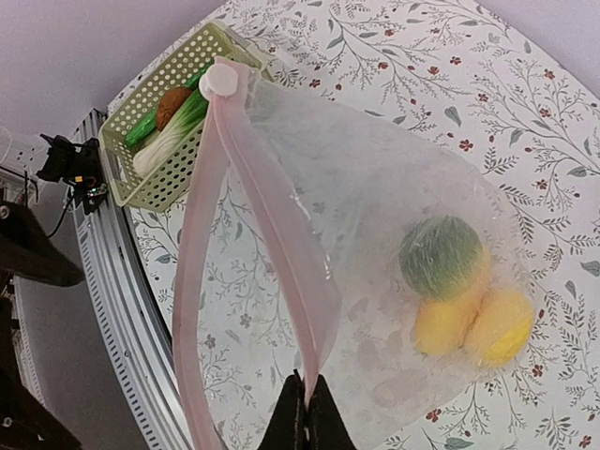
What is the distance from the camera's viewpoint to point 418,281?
31.3cm

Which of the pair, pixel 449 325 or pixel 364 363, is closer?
pixel 449 325

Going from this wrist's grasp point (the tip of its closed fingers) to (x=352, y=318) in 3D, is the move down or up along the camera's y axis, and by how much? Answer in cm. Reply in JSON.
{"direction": "down", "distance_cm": 5.0}

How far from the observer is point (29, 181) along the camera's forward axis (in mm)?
674

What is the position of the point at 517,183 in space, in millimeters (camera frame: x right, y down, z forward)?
(255, -47, 315)

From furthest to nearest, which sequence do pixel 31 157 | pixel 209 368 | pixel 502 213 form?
pixel 31 157 → pixel 209 368 → pixel 502 213

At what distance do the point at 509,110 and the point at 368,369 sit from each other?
0.36m

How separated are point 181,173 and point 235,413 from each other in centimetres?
33.9

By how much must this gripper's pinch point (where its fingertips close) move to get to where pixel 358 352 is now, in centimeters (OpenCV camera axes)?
(6.0, 8.6, 22.7)

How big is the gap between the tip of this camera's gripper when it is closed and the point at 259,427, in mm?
324

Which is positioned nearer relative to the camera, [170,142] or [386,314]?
[386,314]

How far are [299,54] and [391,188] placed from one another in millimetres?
287

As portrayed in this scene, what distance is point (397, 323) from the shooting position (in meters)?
0.32

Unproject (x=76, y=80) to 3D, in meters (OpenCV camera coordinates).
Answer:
(-0.547, -0.348, 0.589)

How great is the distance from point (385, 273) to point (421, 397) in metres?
0.14

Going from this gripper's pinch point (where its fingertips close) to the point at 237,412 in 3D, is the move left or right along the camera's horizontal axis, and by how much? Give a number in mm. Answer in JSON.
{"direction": "left", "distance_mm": 83}

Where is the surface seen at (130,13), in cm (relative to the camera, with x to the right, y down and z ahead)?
(-38.7, -47.6, 54.5)

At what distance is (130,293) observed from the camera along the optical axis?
0.46 metres

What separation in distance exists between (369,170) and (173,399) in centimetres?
41.2

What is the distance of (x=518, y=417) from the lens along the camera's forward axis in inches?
9.75

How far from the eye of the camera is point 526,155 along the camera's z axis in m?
0.32

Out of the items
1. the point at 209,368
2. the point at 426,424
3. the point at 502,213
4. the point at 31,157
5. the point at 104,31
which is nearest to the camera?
the point at 426,424

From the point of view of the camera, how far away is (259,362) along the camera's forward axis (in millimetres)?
365

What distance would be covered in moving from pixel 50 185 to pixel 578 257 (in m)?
1.07

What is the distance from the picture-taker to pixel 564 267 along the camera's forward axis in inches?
10.73

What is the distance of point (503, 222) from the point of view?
311 millimetres

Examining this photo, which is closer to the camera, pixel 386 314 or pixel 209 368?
pixel 386 314
